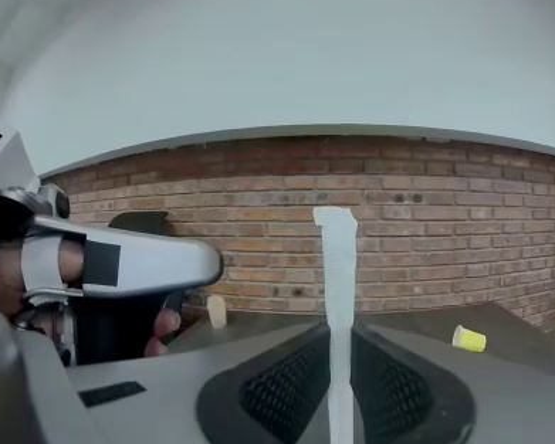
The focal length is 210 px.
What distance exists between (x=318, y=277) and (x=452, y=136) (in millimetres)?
701

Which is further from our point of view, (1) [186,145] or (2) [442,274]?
(1) [186,145]

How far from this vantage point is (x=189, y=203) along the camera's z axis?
0.904 meters

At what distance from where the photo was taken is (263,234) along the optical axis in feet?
2.681

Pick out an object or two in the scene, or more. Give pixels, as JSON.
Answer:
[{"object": "straw", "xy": [337, 278]}]

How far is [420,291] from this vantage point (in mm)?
658

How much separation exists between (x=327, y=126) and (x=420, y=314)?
28.82 inches

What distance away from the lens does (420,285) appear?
657mm

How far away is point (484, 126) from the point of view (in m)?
0.459

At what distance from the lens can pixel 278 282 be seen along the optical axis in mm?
807

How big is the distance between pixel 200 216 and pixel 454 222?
98.9cm

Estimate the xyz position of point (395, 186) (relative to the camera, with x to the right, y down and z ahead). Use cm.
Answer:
(40.9, -12.8, 67.5)

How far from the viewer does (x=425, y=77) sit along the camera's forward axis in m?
0.511

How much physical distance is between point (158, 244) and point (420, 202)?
0.786 metres

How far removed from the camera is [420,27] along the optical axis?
0.498 metres

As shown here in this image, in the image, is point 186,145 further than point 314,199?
Yes

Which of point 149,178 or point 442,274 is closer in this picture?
point 442,274

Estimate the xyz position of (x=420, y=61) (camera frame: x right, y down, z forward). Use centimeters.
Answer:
(44.4, -55.4, 51.1)
